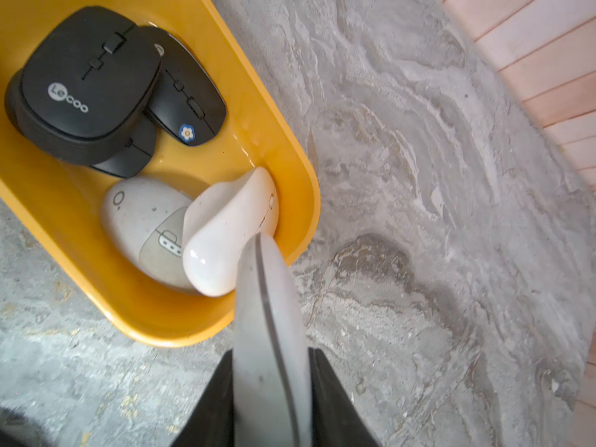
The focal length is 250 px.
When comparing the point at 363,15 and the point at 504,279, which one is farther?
the point at 504,279

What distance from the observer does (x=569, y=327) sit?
461 mm

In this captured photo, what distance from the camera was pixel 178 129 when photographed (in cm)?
19.4

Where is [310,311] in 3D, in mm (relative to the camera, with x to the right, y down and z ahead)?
(11, 85, 264)

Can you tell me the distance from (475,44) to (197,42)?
40.0 cm

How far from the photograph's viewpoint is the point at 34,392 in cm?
16.9

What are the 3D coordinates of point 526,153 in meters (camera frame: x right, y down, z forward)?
(0.356, -0.104, 0.426)

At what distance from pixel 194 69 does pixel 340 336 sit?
0.277m

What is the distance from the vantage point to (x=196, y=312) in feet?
0.570

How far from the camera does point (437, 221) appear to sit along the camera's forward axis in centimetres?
34.2

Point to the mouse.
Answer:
(266, 294)

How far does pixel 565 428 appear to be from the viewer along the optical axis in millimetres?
449

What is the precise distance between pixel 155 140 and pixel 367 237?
23.5 cm

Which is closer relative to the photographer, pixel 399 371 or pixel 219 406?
pixel 219 406

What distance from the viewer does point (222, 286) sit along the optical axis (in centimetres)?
17.4

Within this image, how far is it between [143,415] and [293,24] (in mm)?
374

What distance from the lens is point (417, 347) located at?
0.323m

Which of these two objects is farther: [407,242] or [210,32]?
[407,242]
